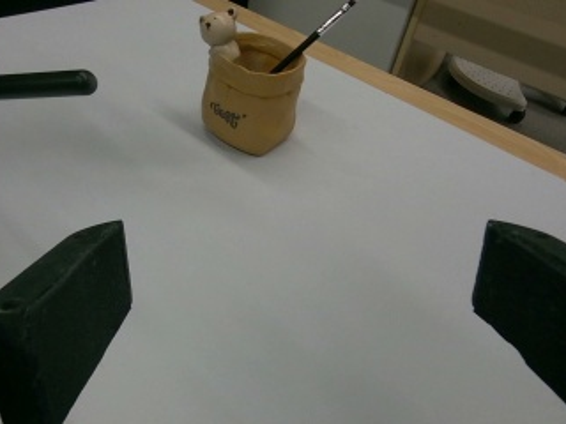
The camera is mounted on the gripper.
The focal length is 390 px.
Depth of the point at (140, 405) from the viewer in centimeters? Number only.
18.6
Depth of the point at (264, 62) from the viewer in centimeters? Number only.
33.8
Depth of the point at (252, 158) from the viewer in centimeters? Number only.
33.3
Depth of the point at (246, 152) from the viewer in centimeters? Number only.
33.3
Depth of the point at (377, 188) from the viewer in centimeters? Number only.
33.1
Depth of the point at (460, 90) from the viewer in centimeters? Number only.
188.7
